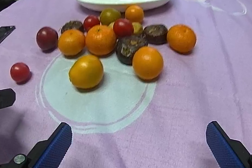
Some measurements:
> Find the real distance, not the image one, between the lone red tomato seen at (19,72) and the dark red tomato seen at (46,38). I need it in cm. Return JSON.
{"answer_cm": 7.2}
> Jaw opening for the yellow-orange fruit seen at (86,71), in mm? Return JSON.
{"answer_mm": 42}
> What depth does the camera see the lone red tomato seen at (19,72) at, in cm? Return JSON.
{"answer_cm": 18.4}
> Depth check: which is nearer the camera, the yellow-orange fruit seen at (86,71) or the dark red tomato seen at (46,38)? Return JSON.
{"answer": "yellow-orange fruit"}
